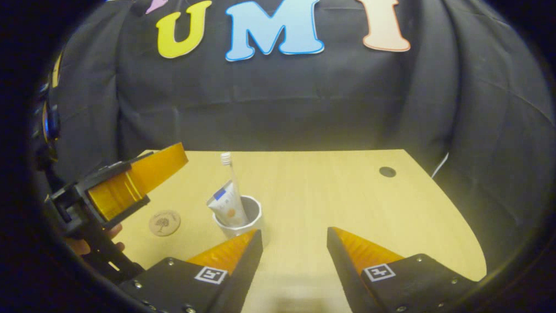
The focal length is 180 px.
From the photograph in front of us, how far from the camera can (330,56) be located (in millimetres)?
493

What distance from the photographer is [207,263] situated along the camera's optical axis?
0.09 m

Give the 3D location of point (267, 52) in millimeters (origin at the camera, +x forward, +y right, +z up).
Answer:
(527, -49, 417)

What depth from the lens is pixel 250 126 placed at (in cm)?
67.8

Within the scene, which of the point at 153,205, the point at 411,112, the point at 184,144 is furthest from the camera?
the point at 184,144

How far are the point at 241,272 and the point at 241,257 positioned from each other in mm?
17

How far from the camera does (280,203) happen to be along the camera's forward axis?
407mm

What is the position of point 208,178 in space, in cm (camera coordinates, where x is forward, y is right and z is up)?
(51.0, -21.5, -7.6)

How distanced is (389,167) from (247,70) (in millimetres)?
631

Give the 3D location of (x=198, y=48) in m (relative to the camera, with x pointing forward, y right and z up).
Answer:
(0.546, -0.344, 0.493)

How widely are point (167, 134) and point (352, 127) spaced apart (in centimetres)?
85.8

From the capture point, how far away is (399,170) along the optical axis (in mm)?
474

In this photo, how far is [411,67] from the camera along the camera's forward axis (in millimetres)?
426

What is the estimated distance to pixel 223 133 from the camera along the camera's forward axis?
2.347ft

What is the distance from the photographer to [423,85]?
44.4 centimetres

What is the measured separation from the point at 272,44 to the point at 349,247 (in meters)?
0.67

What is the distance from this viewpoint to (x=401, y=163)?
19.96 inches

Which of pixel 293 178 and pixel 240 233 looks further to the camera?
pixel 293 178

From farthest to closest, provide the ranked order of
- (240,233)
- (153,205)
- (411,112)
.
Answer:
(411,112) → (153,205) → (240,233)

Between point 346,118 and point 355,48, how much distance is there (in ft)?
0.98

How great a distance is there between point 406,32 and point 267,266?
88.8 centimetres

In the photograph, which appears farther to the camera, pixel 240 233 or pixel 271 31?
pixel 271 31
